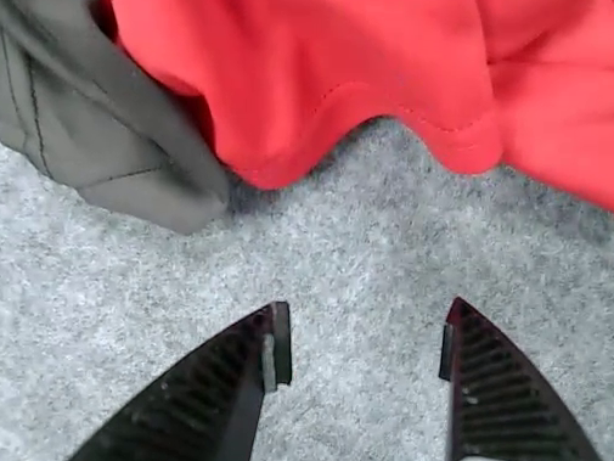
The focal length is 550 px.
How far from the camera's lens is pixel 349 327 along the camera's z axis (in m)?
0.21

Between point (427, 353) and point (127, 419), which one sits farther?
point (427, 353)

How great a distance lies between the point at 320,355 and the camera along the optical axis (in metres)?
0.21

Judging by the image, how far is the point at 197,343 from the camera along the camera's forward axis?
208 millimetres

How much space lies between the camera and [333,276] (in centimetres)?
20.2

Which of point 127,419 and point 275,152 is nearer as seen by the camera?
point 127,419

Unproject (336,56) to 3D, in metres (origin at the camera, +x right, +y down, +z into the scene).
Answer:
(0.008, -0.046, 0.145)

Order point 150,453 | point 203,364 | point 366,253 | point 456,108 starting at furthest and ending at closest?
point 366,253, point 456,108, point 203,364, point 150,453

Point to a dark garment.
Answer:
[46, 77]

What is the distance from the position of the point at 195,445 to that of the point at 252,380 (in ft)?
0.08

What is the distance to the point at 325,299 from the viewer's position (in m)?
0.20

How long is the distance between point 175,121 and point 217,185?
0.02 meters

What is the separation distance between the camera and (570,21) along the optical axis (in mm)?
166

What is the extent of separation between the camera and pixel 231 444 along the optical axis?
94mm

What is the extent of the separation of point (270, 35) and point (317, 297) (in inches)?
3.82

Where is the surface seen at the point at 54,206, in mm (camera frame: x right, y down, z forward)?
(-91, -9, 201)

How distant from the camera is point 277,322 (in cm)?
12.4

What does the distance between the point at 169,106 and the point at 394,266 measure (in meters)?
0.10
